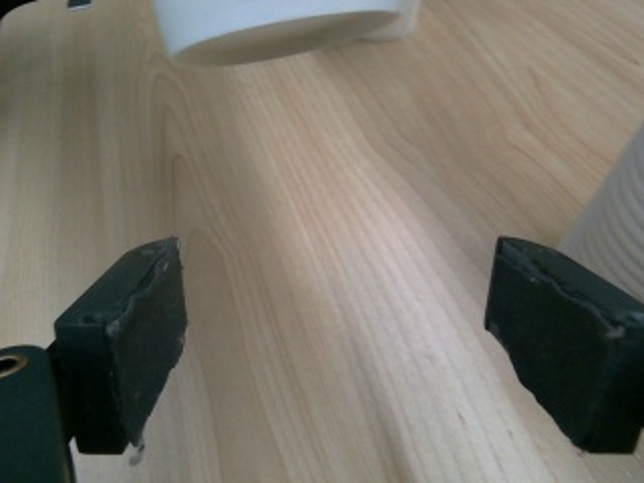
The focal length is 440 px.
Which of these two is further from the camera: point column 584, row 37, point column 534, row 208?
point column 584, row 37
Which of these two is further from the camera: point column 409, row 208, point column 252, row 85?
point column 252, row 85
Which of these two is further from the camera: point column 355, row 182, point column 417, row 27?
point column 417, row 27
Quick one: depth of point column 129, row 355? I need it in centimetres. A rough figure will do. Number only.
7
